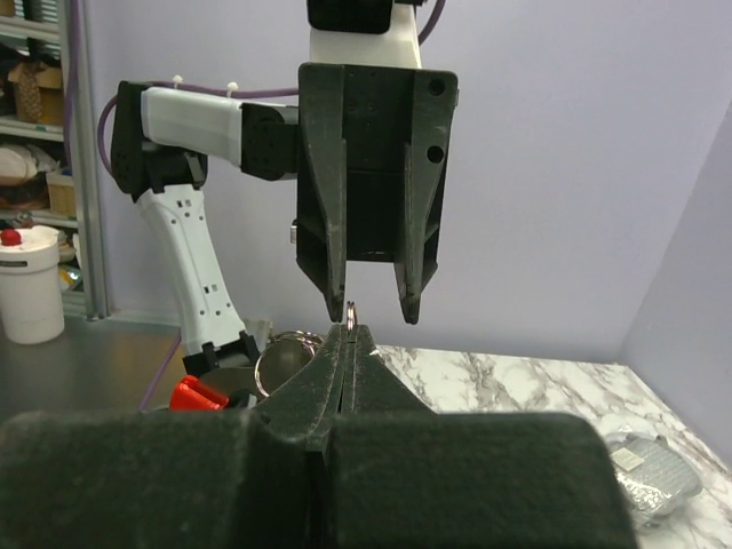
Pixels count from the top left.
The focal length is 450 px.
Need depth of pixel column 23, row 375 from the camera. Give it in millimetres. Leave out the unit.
624
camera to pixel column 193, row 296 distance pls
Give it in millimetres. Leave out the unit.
511
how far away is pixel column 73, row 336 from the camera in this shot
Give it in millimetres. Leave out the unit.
718
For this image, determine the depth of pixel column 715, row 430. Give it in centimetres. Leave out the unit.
75.0
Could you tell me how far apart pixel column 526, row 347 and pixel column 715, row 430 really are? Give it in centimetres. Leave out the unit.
33.8
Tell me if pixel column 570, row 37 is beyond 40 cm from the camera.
yes
